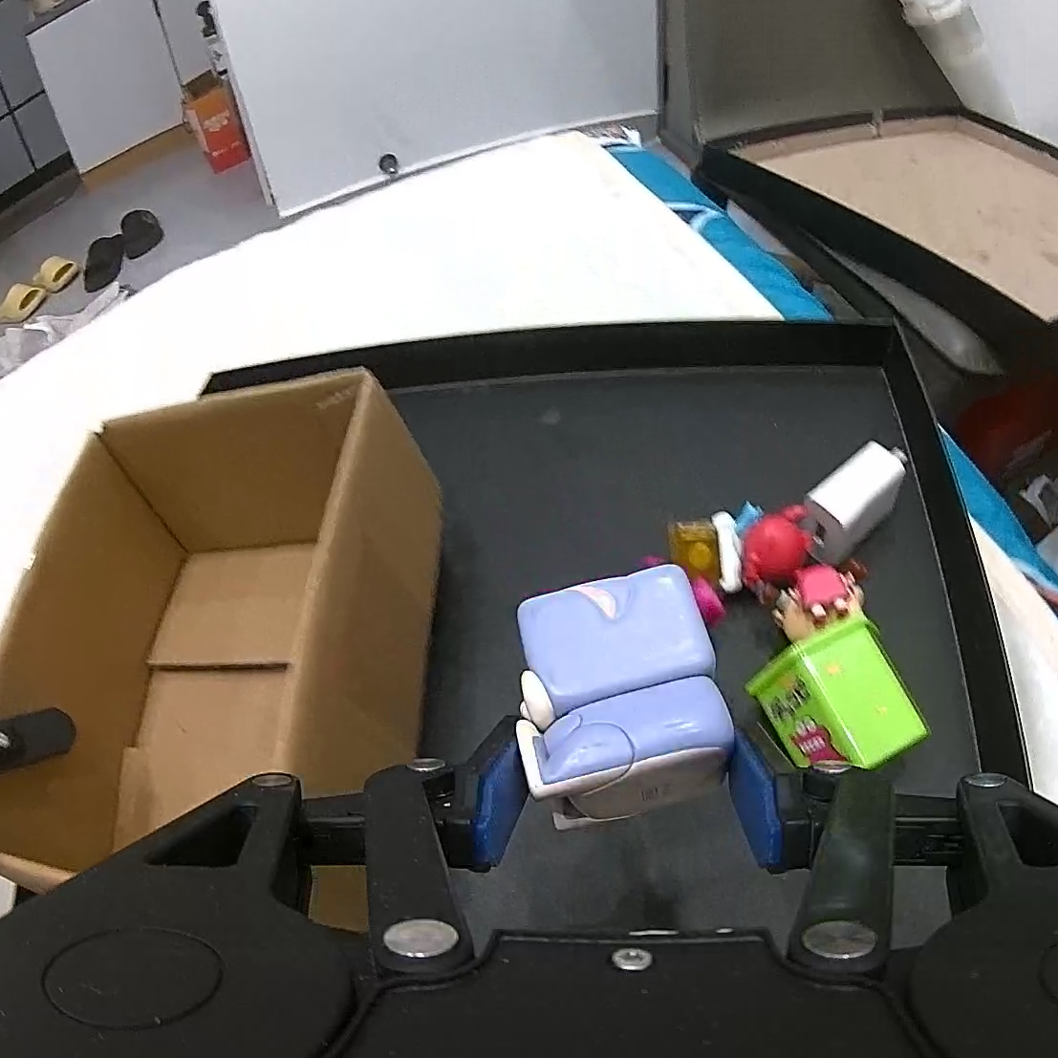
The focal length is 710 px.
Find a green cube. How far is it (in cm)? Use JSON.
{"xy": [837, 696], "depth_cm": 22.7}
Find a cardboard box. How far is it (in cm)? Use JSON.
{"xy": [230, 591], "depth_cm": 30.1}
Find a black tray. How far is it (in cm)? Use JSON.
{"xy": [939, 471], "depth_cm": 30.7}
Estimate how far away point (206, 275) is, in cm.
48.8
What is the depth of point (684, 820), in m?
0.252
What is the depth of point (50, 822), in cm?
19.0
